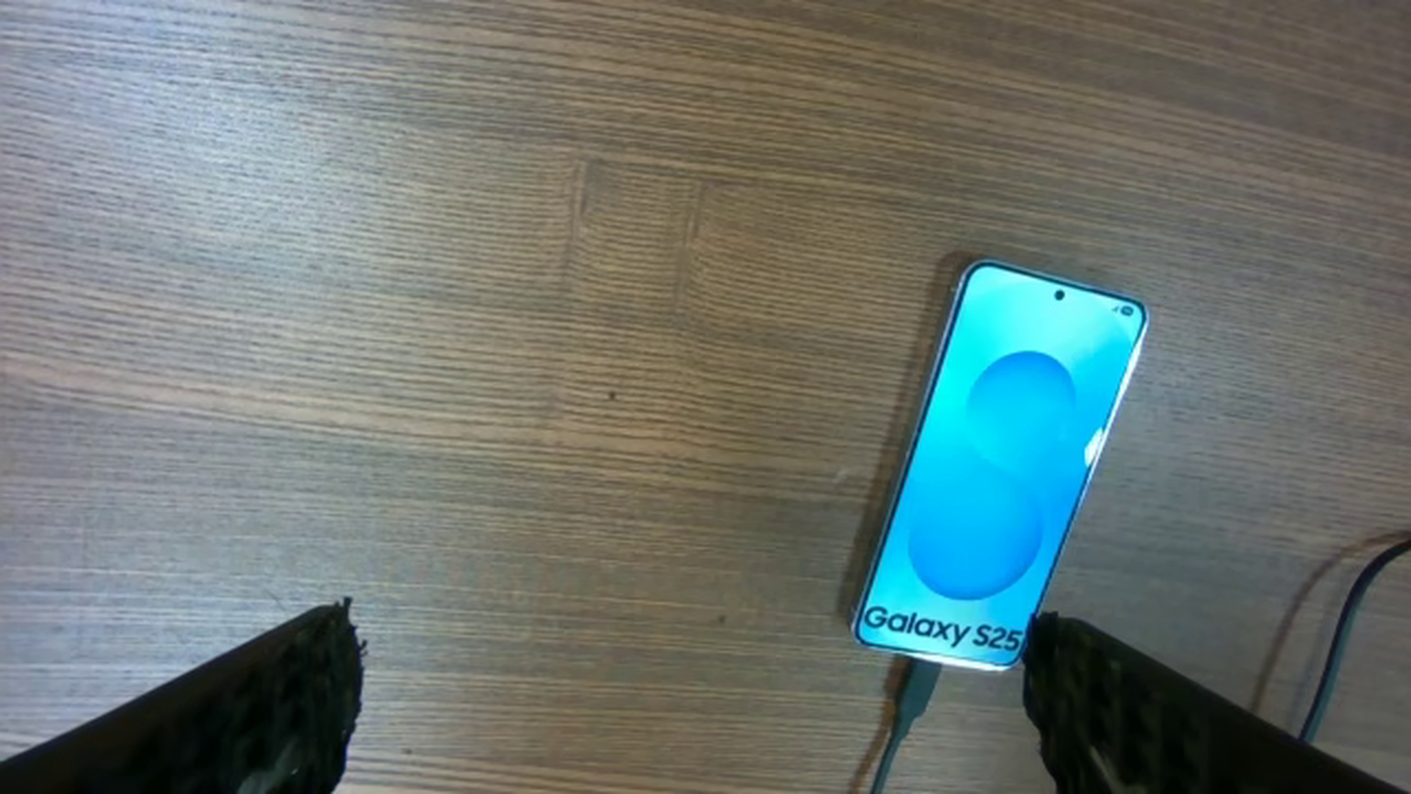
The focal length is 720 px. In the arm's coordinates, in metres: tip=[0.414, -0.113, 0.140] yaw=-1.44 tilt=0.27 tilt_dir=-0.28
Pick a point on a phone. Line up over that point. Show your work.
Phone: pixel (1041, 345)
Where the gripper would land: (654, 406)
Offset right in the image ≈ 0.132 m
Offset up in the image ≈ 0.022 m
Image right, in the arm's axes = (cos(yaw), sin(yaw)) = (cos(-1.44), sin(-1.44)) = (0.130, -0.991)
Image up, in the arm's axes = (-sin(yaw), cos(yaw)) = (0.991, 0.130)
Move = offset right × image right + offset up × image up = 0.132 × (0.130, -0.991) + 0.022 × (0.991, 0.130) = (0.039, -0.128) m
Target = tip + move = (0.414, -0.113) + (0.039, -0.128) = (0.453, -0.241) m
Distance to move = √(0.039² + (-0.128)²) = 0.134 m
Lined up before moving (within 0.02 m)? 0.134 ≥ 0.02, so no
